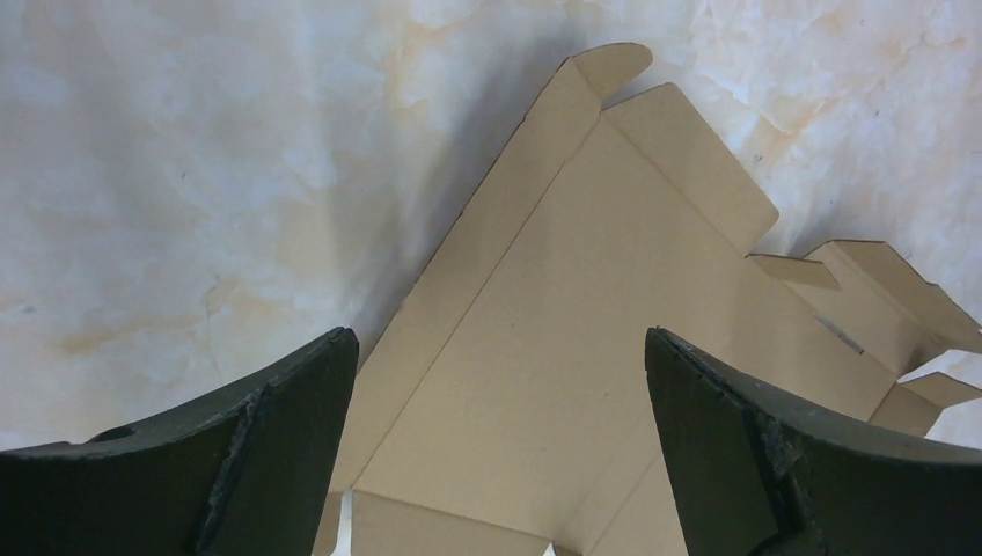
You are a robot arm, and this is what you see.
how far do I still have to push forward to be even with the plain brown corrugated-cardboard paper box near [499, 456]

0.5 inches more.

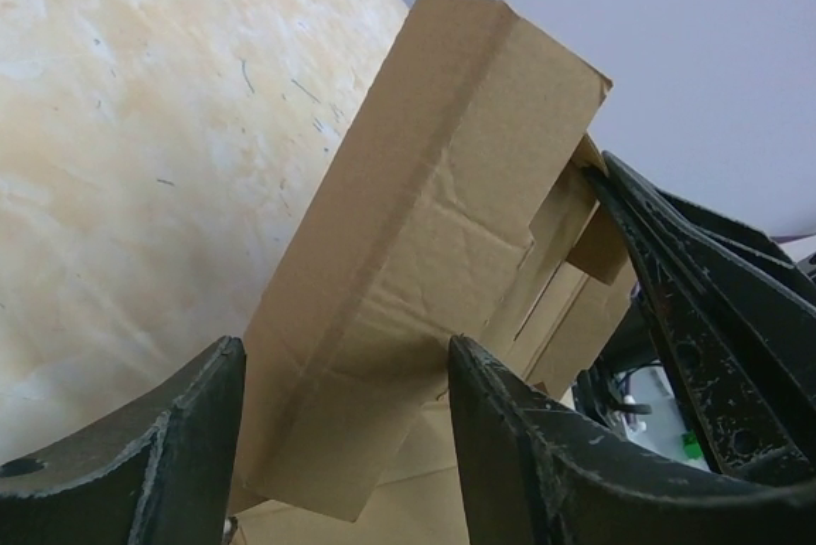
how far do I still have to push forward to be even with the plain brown corrugated-cardboard paper box near [432, 245]

0.6 inches more.

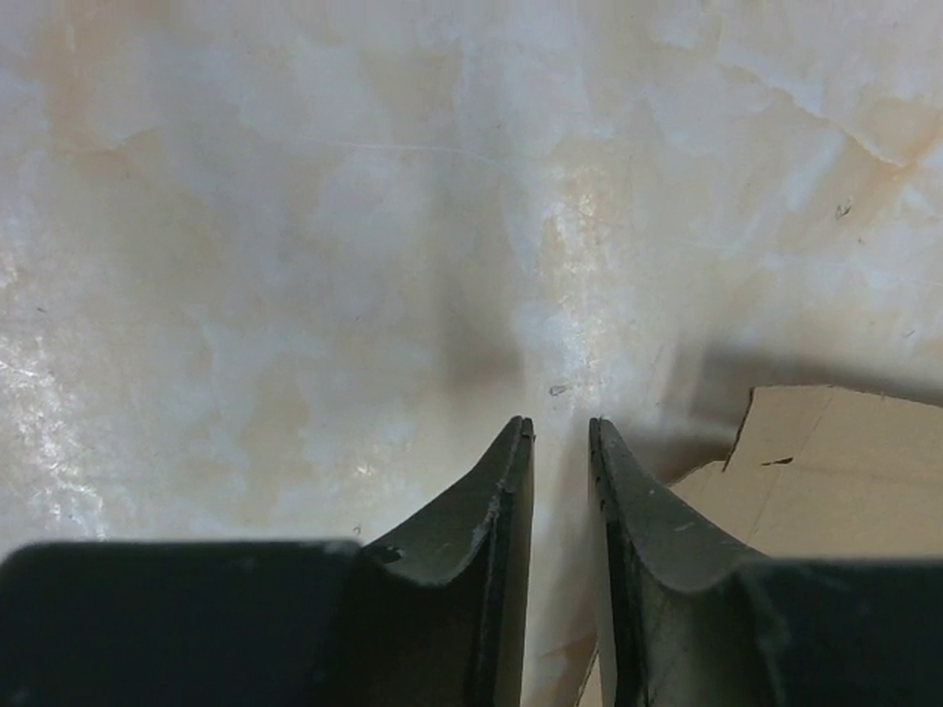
how far do I still have to push forward to be even with the plain brown corrugated-cardboard paper box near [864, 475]

1.2 inches more.

